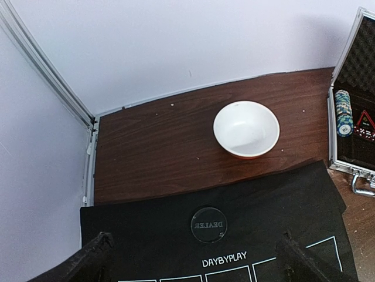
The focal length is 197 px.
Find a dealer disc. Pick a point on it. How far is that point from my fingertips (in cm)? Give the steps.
Where the fingertips would meet: pixel (195, 247), depth ≈ 9.3 cm
Dealer disc: pixel (209, 224), depth ≈ 30.8 cm
Forward = object depth − fingertip depth = 30.8 − 9.3 = 21.5 cm
Right of the fingertips ≈ 2.6 cm
Down from the fingertips ≈ 7.6 cm
Straight-line distance = √(forward² + right² + down²) = √(21.5² + 2.6² + 7.6²) = 23.0 cm
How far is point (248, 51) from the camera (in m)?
0.415
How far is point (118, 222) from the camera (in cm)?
32.9
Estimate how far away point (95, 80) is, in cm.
41.8
